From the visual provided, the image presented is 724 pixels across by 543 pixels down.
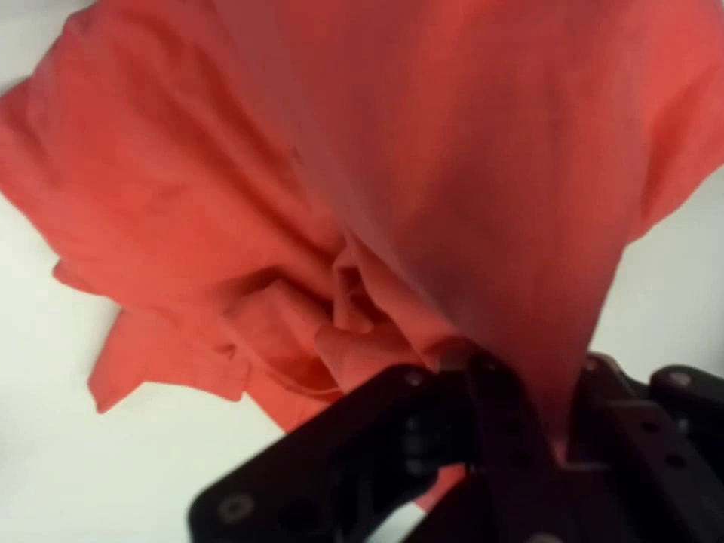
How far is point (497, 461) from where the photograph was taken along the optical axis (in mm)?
87

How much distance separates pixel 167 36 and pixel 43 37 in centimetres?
5.8

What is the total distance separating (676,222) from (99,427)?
36.5 cm

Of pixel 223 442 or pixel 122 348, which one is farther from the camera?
pixel 223 442

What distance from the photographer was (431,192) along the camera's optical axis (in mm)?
141

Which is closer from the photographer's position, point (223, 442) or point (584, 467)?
point (584, 467)

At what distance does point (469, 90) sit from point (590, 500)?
0.097 m

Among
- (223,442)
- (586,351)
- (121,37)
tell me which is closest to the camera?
(586,351)

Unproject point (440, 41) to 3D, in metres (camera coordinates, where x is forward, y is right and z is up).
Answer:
(0.135, 0.019, 0.056)

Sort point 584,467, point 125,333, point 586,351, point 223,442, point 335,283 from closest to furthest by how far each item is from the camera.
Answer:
point 584,467 → point 586,351 → point 335,283 → point 125,333 → point 223,442

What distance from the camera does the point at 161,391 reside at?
13.53 inches

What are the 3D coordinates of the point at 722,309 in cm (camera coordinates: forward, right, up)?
(33.7, 22.9, -2.4)

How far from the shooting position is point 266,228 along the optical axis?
0.267 m

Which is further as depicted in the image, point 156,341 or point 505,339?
point 156,341

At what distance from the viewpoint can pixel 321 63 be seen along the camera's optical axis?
14.3cm

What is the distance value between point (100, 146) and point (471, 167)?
0.609 feet

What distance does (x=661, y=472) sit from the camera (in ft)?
0.271

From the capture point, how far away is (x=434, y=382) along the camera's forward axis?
12.1 cm

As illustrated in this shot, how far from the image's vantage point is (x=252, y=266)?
0.281 meters

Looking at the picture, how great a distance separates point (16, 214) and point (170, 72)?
0.114 m

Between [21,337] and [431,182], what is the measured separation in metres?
0.277

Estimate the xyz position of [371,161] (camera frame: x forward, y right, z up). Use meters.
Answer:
(0.143, 0.003, 0.029)

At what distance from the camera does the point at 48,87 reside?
9.53 inches
